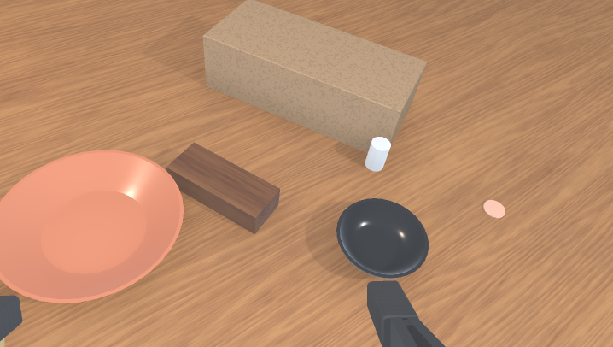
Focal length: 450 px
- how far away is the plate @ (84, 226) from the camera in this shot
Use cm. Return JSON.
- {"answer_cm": 38.9}
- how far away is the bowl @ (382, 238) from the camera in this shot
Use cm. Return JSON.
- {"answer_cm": 41.6}
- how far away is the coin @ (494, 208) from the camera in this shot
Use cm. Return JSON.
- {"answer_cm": 45.8}
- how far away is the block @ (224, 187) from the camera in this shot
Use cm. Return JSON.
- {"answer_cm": 40.5}
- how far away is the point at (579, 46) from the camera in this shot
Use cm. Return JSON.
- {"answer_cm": 68.8}
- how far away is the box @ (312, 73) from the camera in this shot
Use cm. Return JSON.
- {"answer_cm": 45.8}
